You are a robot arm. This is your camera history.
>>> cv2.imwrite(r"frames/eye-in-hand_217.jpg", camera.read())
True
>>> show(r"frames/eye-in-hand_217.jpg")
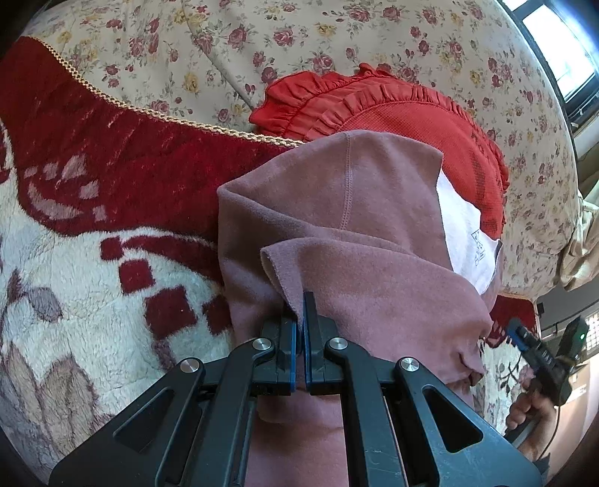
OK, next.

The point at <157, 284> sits 0.12 m from the camera.
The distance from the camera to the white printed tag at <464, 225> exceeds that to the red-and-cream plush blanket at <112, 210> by 0.04 m.
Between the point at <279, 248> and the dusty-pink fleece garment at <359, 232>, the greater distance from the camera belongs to the dusty-pink fleece garment at <359, 232>.
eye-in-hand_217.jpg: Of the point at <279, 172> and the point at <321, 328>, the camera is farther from the point at <279, 172>.
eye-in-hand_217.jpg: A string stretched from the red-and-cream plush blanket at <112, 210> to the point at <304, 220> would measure 0.14 m.
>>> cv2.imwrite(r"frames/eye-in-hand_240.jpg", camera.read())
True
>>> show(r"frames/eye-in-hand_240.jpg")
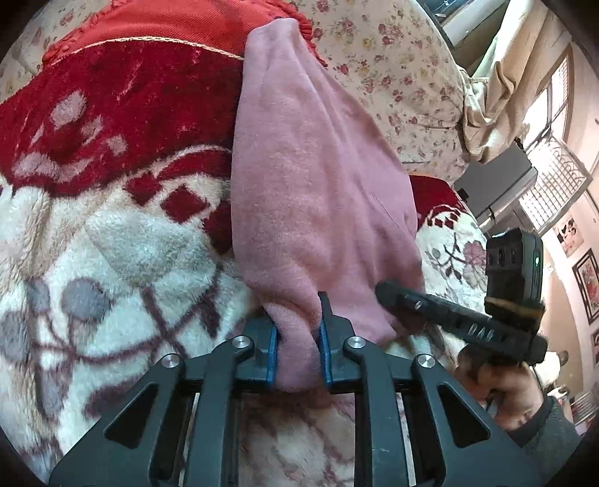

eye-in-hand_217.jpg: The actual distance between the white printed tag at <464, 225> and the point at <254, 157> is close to 0.19 m.
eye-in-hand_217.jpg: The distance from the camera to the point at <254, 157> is 0.17 m.
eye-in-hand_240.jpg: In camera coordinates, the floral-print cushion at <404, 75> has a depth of 0.38 m.
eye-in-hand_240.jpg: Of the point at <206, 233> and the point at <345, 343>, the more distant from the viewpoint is the point at <206, 233>.
